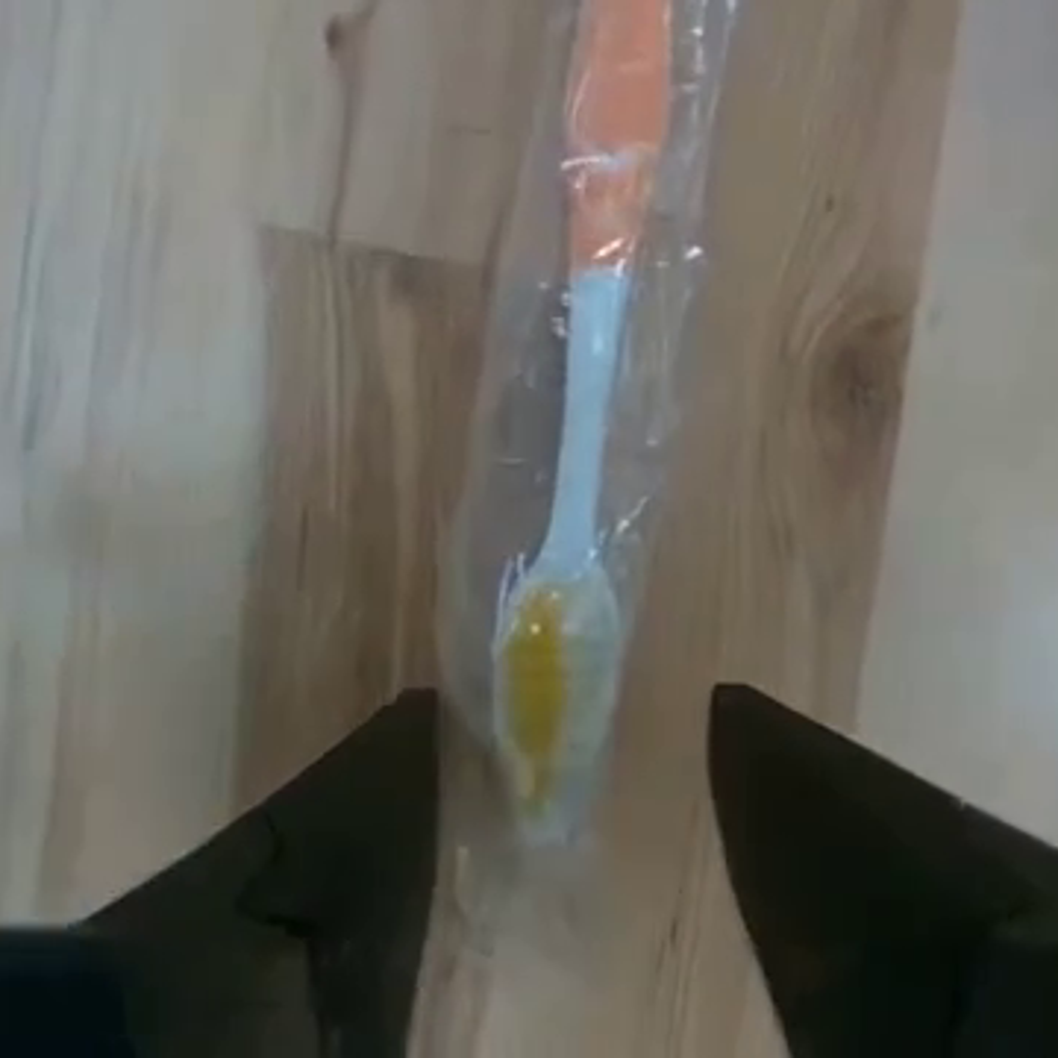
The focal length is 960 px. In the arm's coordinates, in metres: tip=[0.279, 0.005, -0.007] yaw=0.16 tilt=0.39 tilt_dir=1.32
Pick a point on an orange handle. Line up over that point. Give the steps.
Orange handle: pixel (624, 48)
Going straight down, the gripper lands at: (584, 704)
Offset right in the picture ≈ 0.007 m
Offset up in the picture ≈ 0.080 m
Picture right, in the arm's axes = (cos(yaw), sin(yaw)) = (cos(0.16), sin(0.16)) = (0.987, 0.159)
Picture up, in the arm's axes = (-sin(yaw), cos(yaw)) = (-0.159, 0.987)
Move = offset right · picture right + offset up · picture up = 0.007 · (0.987, 0.159) + 0.080 · (-0.159, 0.987) = (-0.006, 0.080) m
New position = tip + move = (0.279, 0.005) + (-0.006, 0.080) = (0.273, 0.085) m
Distance to move = √((-0.006)² + 0.080²) = 0.080 m
Already lined up (within 0.02 m)? 0.080 ≥ 0.02, so no
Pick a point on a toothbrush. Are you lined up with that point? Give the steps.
Toothbrush: pixel (559, 612)
Going straight down, the gripper lands at: (584, 704)
Offset right in the picture ≈ -0.003 m
Offset up in the picture ≈ 0.011 m
Picture right, in the arm's axes = (cos(yaw), sin(yaw)) = (cos(0.16), sin(0.16)) = (0.987, 0.159)
Picture up, in the arm's axes = (-sin(yaw), cos(yaw)) = (-0.159, 0.987)
Move = offset right · picture right + offset up · picture up = -0.003 · (0.987, 0.159) + 0.011 · (-0.159, 0.987) = (-0.005, 0.010) m
New position = tip + move = (0.279, 0.005) + (-0.005, 0.010) = (0.274, 0.015) m
Distance to move = √((-0.005)² + 0.010²) = 0.011 m
Lined up (within 0.02 m)? 0.011 < 0.02, so yes
